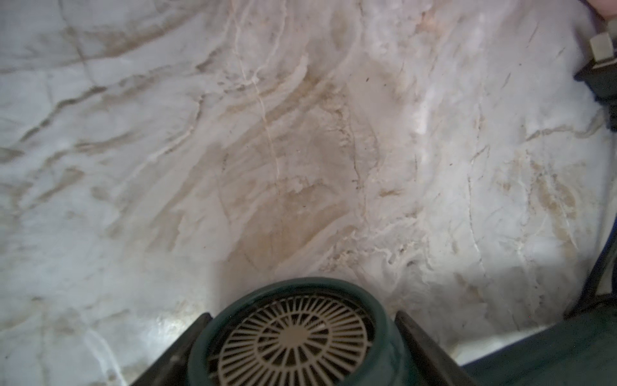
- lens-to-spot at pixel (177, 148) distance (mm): 93
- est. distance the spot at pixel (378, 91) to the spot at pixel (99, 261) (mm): 144
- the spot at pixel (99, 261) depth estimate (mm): 92
